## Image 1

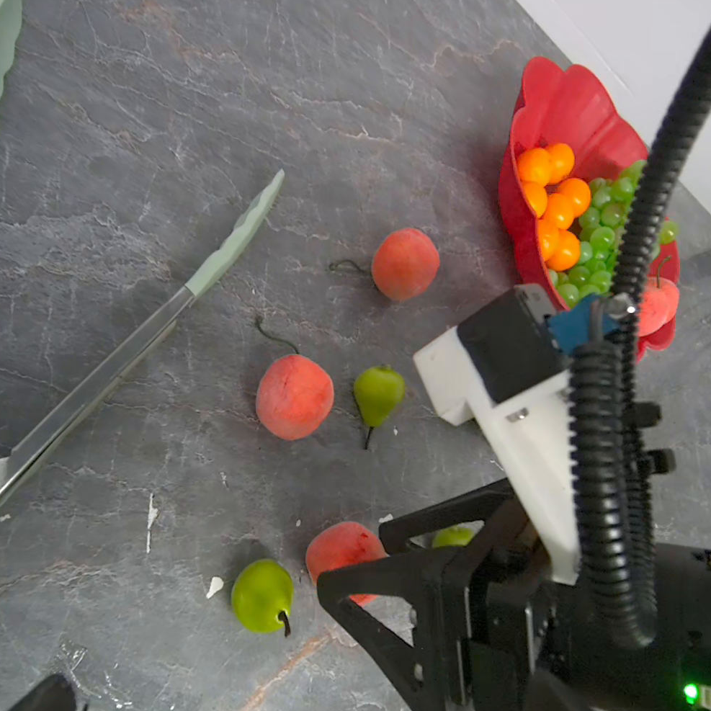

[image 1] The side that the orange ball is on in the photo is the right.
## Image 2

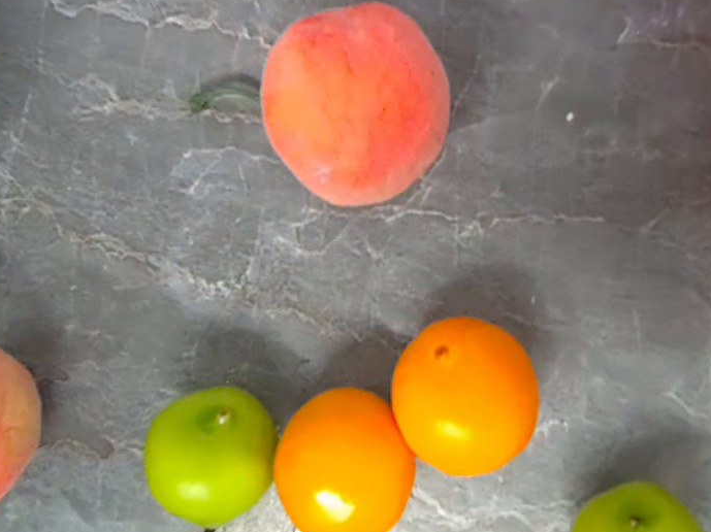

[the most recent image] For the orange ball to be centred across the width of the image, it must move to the left.
